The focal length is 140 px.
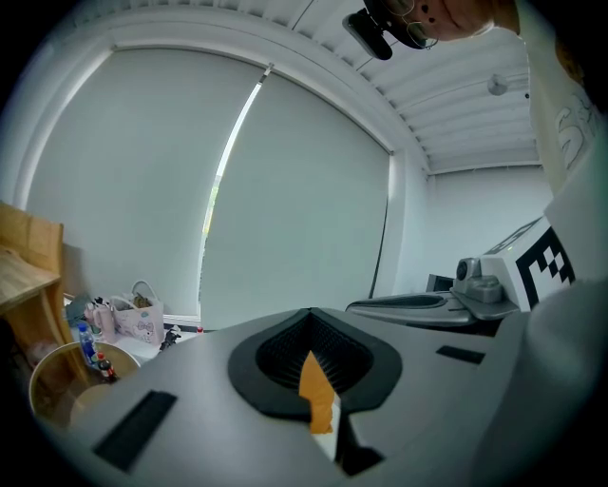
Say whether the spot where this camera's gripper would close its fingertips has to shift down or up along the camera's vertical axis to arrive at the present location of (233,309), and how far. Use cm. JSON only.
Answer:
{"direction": "down", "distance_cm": 39.5}

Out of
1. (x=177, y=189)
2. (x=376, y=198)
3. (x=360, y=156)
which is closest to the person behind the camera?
(x=177, y=189)

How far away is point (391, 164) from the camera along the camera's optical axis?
1.653 m

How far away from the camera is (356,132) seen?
4.358 ft

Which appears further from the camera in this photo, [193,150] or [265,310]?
[265,310]

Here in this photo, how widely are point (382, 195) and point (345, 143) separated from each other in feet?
2.589

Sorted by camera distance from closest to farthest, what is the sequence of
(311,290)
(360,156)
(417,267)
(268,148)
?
(268,148) → (311,290) → (360,156) → (417,267)

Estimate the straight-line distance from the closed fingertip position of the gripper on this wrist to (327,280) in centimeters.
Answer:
116.7

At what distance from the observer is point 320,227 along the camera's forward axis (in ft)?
3.748

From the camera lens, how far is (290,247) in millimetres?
1014

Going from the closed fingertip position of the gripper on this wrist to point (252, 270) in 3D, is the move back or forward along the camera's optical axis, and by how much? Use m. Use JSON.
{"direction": "forward", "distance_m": 0.772}

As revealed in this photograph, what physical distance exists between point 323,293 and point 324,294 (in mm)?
15

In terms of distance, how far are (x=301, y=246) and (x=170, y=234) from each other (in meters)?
0.864

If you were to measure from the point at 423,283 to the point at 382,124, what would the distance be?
2.506m

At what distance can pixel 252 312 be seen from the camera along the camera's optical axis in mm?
893

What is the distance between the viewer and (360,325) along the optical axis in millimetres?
79

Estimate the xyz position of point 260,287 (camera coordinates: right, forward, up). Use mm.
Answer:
(-294, 918, -316)

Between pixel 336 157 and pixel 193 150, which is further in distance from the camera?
pixel 336 157

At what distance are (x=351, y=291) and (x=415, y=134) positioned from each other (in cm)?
236.1

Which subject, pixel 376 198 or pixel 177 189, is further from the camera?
pixel 376 198

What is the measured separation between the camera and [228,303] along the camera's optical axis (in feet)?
2.653

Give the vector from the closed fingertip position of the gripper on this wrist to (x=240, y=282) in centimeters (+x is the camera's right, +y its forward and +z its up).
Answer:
(-41.1, 73.7, -20.8)

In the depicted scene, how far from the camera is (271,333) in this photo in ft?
0.239

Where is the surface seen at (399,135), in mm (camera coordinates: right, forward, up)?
(1230, 1410, 1365)

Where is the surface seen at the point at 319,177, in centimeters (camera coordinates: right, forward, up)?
(12.3, 110.6, 51.5)

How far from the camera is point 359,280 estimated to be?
147.5cm

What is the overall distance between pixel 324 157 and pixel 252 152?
606 millimetres
